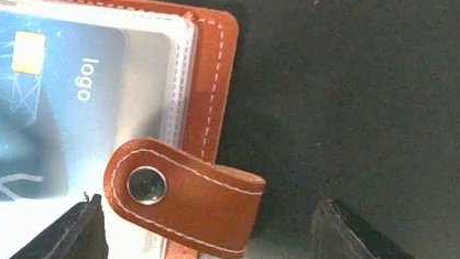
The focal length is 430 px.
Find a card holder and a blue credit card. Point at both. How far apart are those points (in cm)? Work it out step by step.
Card holder: pixel (207, 209), depth: about 10.3 cm
Blue credit card: pixel (23, 92), depth: about 11.8 cm
Difference in the image plane: about 5.7 cm
Depth difference = 11.8 - 10.3 = 1.5 cm
Straight-line distance = sqrt(difference in the image plane^2 + depth difference^2) = sqrt(5.7^2 + 1.5^2) = 5.9 cm
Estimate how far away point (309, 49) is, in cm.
11.4
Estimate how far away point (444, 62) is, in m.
0.11
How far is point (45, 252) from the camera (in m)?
0.07
